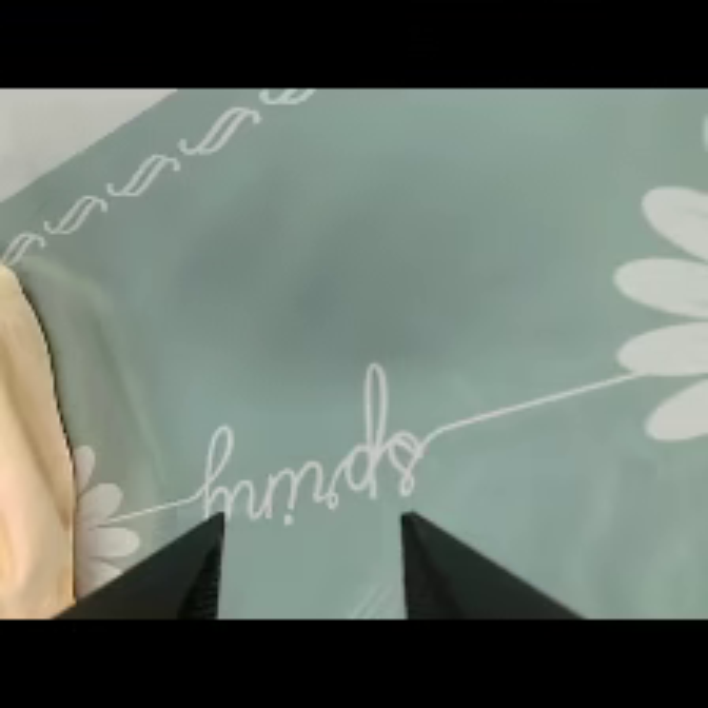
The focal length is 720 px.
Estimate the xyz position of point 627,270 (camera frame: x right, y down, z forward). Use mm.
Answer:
(89, -34, 201)

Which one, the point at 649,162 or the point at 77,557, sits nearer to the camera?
the point at 649,162

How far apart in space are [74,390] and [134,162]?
0.10 metres

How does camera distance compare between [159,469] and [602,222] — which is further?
[159,469]

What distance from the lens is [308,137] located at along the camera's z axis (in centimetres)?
23.3

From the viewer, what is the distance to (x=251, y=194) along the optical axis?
0.25 metres

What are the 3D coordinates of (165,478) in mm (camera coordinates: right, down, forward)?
(-57, 34, 289)

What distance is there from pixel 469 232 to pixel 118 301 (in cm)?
13.7

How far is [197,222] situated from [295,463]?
0.304 feet

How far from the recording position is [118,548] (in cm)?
31.0

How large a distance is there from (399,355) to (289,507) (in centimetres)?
7.3

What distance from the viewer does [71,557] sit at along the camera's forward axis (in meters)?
0.32

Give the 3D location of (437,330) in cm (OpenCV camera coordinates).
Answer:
(4.1, -2.0, 22.8)

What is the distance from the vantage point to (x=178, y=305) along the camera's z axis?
268mm

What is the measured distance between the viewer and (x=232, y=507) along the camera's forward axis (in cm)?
27.8

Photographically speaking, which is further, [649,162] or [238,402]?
[238,402]

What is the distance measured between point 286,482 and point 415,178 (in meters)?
0.12

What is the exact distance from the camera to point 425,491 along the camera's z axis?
242 mm

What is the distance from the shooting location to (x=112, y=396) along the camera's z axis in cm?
29.1

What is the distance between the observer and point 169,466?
28.7cm

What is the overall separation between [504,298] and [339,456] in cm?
7.8
